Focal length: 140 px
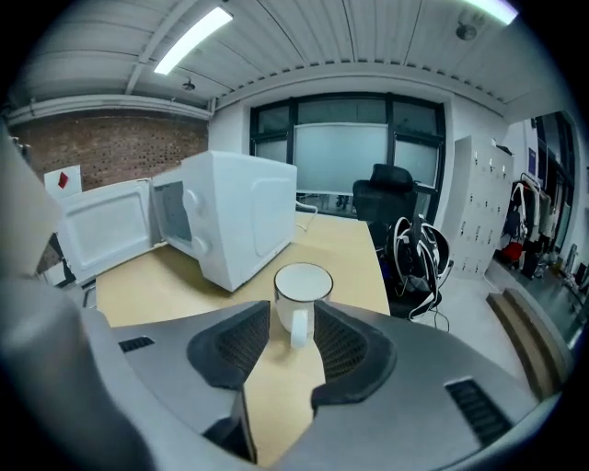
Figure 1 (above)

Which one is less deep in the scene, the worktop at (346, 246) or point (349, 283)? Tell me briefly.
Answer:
It's point (349, 283).
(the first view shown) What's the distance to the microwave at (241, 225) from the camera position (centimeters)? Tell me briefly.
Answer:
It's about 24.9 cm away.
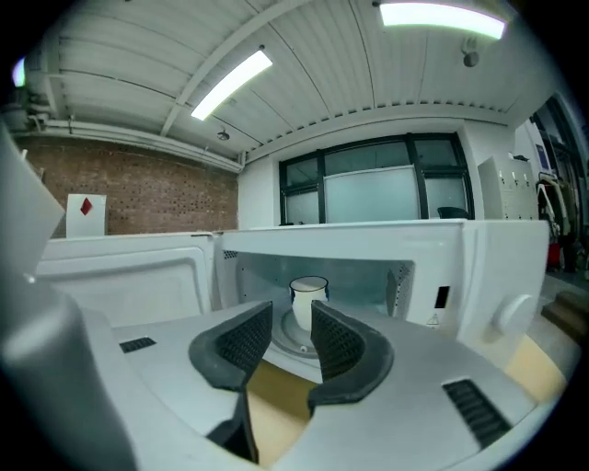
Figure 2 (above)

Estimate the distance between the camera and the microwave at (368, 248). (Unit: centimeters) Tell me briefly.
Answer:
Approximately 13.3 cm.
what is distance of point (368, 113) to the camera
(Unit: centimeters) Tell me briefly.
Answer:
171.2 cm.
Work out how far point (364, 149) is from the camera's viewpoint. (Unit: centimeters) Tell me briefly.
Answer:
Its depth is about 226.1 cm.
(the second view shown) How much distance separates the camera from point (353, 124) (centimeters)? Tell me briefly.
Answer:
186.9 cm, roughly.
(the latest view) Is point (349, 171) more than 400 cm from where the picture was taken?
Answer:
nope
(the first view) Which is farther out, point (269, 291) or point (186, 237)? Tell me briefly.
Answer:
That's point (186, 237).
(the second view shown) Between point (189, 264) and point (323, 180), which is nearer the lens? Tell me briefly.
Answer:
Point (189, 264) is nearer.
